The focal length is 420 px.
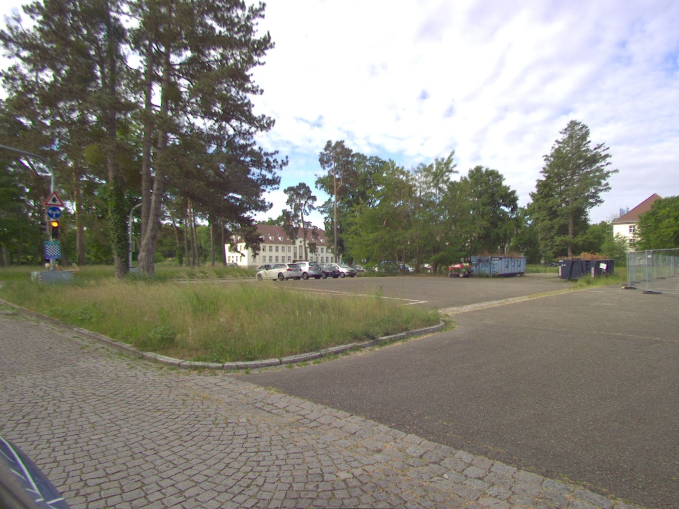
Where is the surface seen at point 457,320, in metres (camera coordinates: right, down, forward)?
(3.06, 1.65, 10.87)

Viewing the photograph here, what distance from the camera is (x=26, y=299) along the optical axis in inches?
647

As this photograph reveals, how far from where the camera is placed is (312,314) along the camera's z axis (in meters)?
9.15

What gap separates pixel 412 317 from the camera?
9807 millimetres

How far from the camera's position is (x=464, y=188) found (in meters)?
34.8

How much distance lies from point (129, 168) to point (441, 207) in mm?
22715

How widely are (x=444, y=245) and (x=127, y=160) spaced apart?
950 inches

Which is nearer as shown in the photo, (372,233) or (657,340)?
(657,340)

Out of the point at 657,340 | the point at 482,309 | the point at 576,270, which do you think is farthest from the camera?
the point at 576,270

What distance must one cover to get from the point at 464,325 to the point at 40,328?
10.6 m

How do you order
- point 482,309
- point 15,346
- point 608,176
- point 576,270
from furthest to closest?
point 608,176 → point 576,270 → point 482,309 → point 15,346

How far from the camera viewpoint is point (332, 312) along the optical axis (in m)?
9.20

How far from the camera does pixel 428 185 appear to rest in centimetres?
3551

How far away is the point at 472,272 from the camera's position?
3524 centimetres

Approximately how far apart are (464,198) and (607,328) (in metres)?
28.1

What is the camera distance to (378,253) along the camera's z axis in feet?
139

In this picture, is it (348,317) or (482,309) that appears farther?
(482,309)

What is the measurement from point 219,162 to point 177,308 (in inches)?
488

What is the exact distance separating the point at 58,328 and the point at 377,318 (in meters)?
8.25

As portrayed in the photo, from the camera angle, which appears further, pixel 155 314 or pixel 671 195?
pixel 671 195

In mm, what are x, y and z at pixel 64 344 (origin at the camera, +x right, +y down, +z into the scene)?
(-5430, 1721, 8615)

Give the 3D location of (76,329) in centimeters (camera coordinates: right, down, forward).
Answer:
(-615, 171, 1020)

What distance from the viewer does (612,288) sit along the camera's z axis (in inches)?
854
